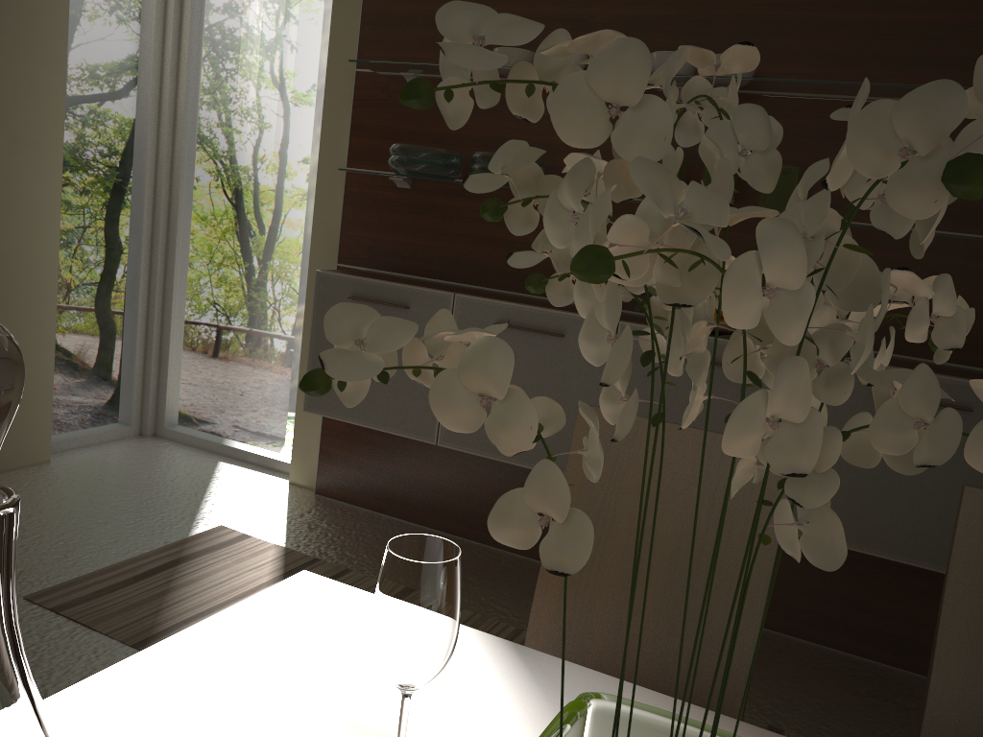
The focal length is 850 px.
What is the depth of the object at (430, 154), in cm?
325.6
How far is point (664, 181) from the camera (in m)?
2.83
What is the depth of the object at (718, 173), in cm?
279.7
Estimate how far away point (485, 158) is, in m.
3.08
